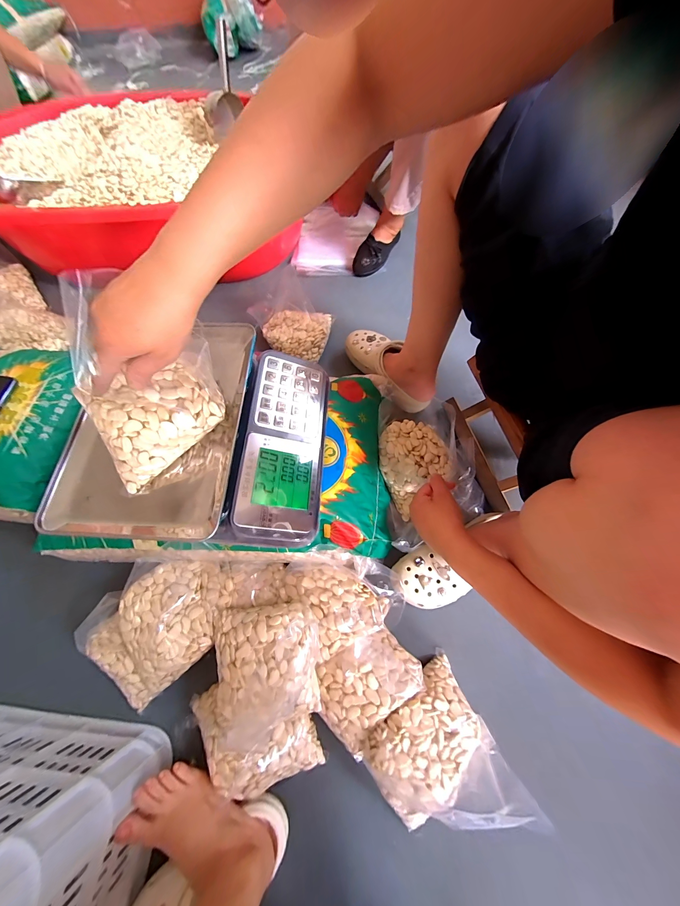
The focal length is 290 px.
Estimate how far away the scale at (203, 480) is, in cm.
45.0
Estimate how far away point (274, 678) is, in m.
0.422
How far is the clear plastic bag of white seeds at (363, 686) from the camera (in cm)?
46.7
